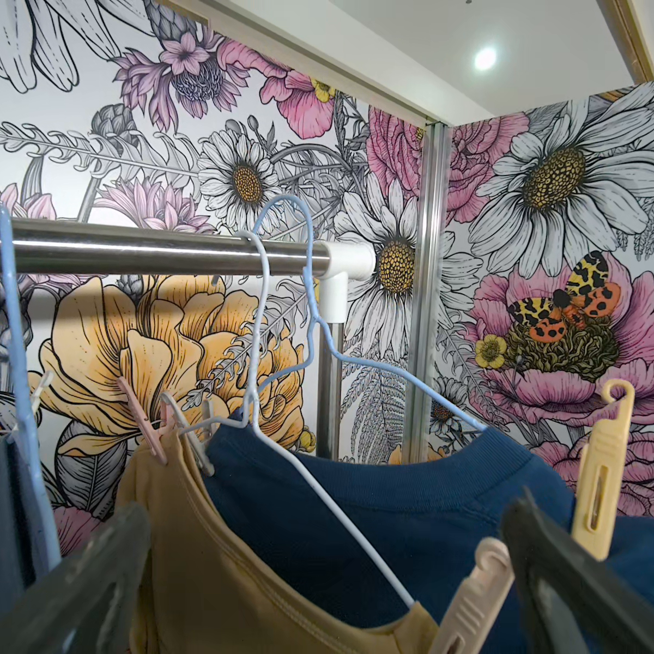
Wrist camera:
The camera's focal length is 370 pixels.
1. I need to point straight at the beige pin at (476, 594). How much left/right, how much up/down (mm)? Return JSON. Count right and up as positive.
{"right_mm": 48, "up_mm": -45}
2. I want to know how far the beige pin at (476, 594) is from the camera. [mm] Return JSON.
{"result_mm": 122}
